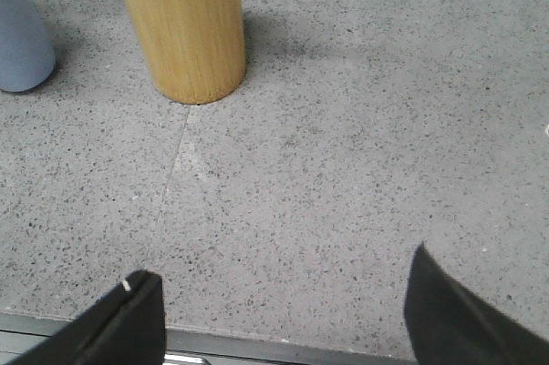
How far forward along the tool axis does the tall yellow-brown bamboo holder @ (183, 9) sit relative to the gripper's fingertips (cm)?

20.2 cm

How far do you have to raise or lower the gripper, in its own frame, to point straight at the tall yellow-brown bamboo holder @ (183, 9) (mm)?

69 mm up

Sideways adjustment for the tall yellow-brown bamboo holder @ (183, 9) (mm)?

61 mm left

